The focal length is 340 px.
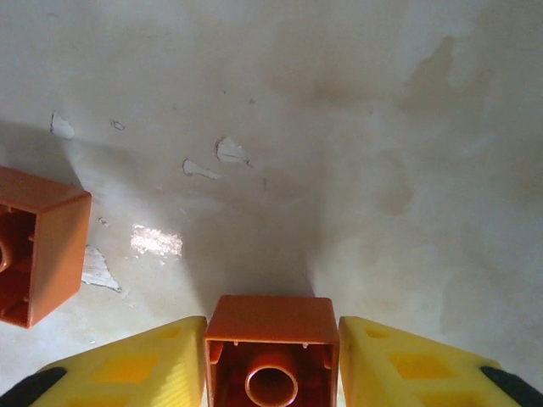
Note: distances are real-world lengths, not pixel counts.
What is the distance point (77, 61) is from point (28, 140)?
2.7 cm

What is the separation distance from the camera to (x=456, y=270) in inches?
3.66

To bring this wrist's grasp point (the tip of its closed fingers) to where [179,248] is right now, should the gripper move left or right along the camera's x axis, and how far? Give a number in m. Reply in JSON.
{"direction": "left", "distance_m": 0.028}

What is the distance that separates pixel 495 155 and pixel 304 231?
5.3 centimetres

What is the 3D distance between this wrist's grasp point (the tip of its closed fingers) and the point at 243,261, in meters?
0.022

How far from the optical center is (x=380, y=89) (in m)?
0.083

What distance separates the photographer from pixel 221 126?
88 mm

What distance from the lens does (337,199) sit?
0.091 m

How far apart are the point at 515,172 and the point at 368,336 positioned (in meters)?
0.057

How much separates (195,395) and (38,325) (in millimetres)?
68

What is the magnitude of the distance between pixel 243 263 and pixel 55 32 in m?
0.079

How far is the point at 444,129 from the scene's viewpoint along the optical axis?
8.4cm

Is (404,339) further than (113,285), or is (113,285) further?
(113,285)

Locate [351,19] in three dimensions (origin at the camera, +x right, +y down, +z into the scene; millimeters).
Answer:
(19, -45, 79)

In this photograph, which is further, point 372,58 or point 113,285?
point 113,285

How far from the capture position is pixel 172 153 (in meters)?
0.091

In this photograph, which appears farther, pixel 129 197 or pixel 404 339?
pixel 129 197

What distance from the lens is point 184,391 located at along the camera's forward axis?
68mm

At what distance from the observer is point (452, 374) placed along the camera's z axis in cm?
6.2

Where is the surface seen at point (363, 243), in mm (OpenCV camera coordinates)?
(26, 10, 93)

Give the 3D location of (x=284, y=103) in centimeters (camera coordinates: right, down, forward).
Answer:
(0.3, -2.6, 8.6)

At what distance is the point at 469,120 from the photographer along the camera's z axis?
8.3 cm

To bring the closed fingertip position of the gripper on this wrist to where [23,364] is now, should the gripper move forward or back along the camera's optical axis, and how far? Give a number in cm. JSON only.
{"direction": "forward", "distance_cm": 2.0}

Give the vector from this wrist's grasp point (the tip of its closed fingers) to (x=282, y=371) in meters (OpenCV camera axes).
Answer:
(0.002, 0.008, -0.006)

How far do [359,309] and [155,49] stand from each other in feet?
0.298
